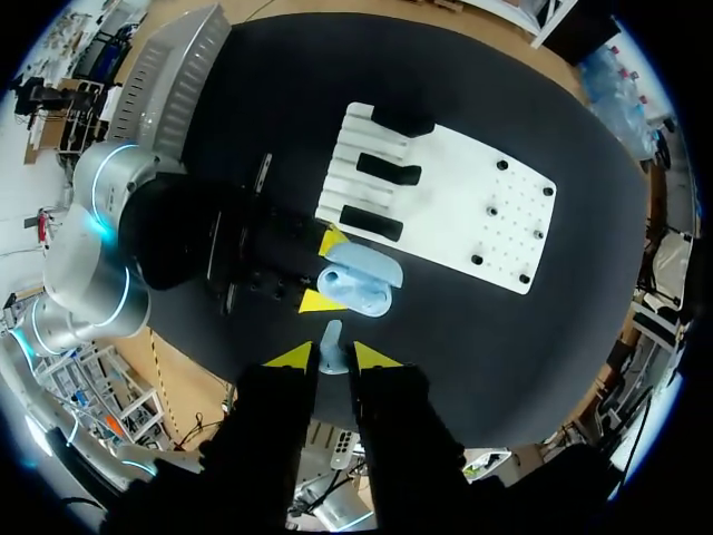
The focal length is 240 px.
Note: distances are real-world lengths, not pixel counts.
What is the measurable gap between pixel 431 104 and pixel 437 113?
14 millimetres

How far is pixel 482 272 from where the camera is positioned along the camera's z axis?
24.9 cm

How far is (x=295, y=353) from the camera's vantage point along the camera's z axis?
94mm

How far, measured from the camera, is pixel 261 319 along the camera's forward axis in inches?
12.76

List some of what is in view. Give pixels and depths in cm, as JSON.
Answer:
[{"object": "pale blue earbud", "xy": [331, 340], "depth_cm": 10.8}]

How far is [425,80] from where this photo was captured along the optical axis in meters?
0.221

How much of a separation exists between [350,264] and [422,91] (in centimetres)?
24.7

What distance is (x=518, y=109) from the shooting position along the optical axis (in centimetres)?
19.9

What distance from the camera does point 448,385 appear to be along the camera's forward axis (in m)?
0.291

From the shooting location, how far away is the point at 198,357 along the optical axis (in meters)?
0.378

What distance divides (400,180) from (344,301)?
5.88 inches

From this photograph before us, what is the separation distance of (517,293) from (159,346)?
216.9cm

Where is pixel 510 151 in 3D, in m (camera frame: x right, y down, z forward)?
(0.211, -0.137, 0.216)

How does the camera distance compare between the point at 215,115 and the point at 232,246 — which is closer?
the point at 232,246

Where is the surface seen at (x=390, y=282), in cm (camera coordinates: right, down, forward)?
(2.9, 1.3, 13.8)

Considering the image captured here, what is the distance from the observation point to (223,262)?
0.530 feet

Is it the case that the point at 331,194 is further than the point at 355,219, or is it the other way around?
the point at 331,194
